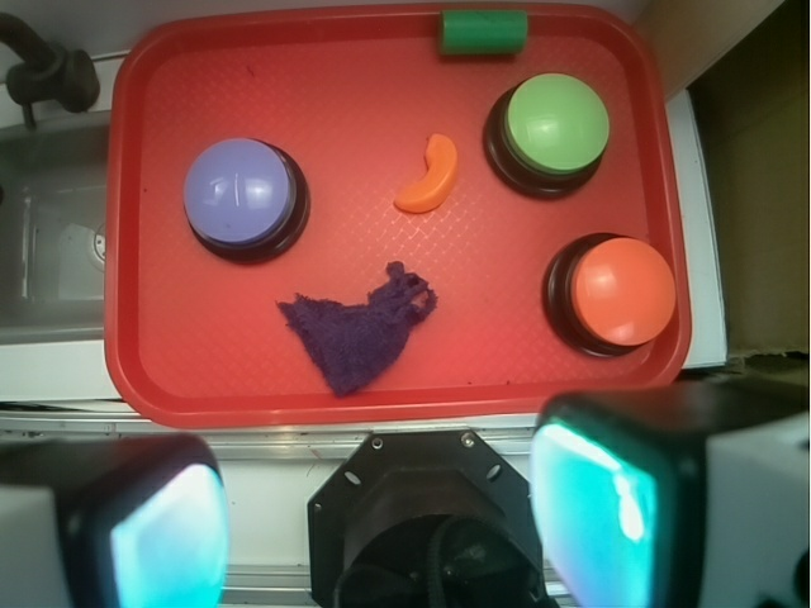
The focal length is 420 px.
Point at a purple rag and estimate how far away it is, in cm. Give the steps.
Position in the image: (359, 327)
Endpoints: (308, 354), (421, 278)
Apparent span = √((421 − 308)² + (354 − 278)²) = 136 px
Real span ≈ 9.3 cm
Distance from the camera = focal length × real span ÷ apparent span = 420 × 9.3 ÷ 136 = 28.7 cm
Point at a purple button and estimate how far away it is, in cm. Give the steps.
Position in the image: (237, 191)
Endpoints: (184, 199), (307, 199)
Apparent span = 307 − 184 = 123 px
Real span ≈ 8.0 cm
Distance from the camera = focal length × real span ÷ apparent span = 420 × 8.0 ÷ 123 = 27.3 cm
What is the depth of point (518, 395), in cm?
27.8
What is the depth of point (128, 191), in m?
0.29
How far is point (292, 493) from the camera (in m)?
0.29
